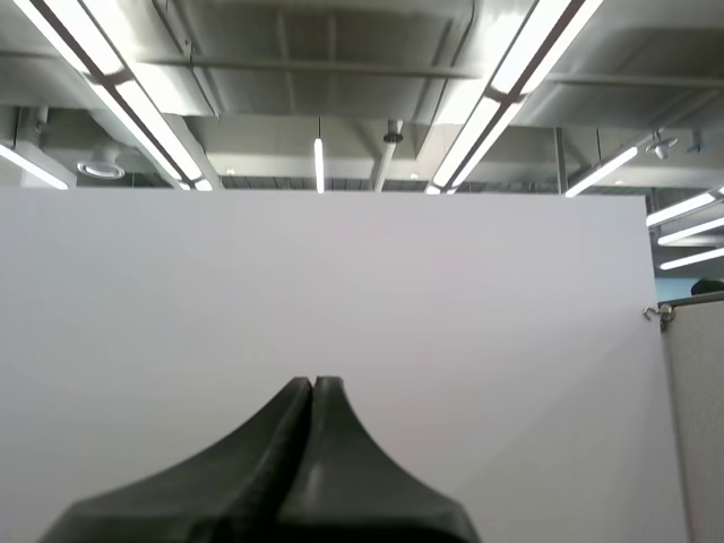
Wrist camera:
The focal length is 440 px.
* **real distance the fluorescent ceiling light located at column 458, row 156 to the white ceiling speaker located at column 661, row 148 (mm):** 1405
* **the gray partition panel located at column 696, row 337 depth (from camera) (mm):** 536
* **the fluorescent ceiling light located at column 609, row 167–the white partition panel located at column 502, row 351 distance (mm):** 2423
